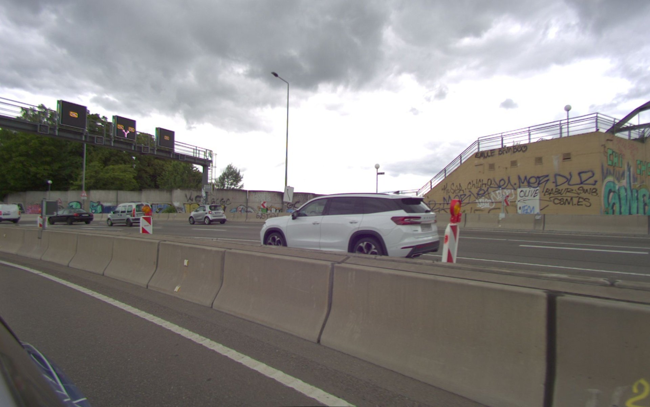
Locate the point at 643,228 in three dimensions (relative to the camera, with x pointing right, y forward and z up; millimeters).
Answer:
(12483, 13041, -987)

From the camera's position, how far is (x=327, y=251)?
7546 millimetres

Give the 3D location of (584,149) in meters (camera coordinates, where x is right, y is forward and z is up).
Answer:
(12.47, 15.91, 2.42)

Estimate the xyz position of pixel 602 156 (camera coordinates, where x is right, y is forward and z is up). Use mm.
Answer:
(12964, 15479, 2053)

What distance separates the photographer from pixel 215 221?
2517 centimetres

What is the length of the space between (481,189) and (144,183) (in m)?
56.7

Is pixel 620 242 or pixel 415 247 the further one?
pixel 620 242

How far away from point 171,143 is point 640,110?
41.9 metres

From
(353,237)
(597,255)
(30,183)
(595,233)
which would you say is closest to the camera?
(353,237)

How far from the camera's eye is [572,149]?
53.7 ft

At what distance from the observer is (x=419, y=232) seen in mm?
6187

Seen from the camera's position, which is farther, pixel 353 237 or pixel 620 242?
pixel 620 242

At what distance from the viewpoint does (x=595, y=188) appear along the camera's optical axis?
50.9ft

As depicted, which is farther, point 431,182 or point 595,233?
point 431,182

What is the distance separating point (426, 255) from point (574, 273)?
3004 mm

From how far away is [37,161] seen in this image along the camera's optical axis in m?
50.0

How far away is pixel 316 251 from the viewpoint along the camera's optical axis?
7.80m

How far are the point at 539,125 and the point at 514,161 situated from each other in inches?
84.0

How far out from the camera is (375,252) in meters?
6.76

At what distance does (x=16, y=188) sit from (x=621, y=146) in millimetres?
66940

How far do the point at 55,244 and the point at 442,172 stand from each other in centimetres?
2149

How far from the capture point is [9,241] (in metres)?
11.3

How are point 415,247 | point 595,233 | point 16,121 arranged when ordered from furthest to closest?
point 16,121, point 595,233, point 415,247
